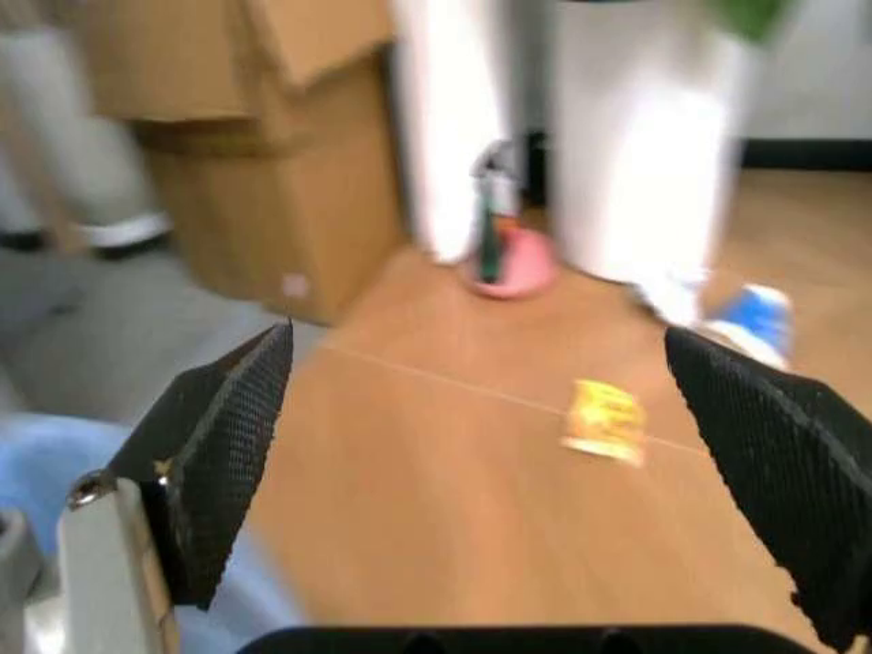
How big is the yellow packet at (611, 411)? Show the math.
Physical size ≈ 10.9 cm
Opposite edges: (601, 455), (618, 388)
Size in the image = √((618 − 601)² + (455 − 388)²) = 69 px
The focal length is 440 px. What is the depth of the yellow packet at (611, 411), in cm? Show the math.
Distance from the camera = focal length × physical size / size in the image = 440 × 10.9 / 69 = 69.5 cm
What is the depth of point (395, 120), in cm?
109.5
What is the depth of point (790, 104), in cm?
108.5
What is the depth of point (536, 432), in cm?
71.4
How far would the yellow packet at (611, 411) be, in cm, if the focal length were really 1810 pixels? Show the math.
Distance from the camera = focal length × physical size / size in the image = 1810 × 10.9 / 69 = 285.9 cm
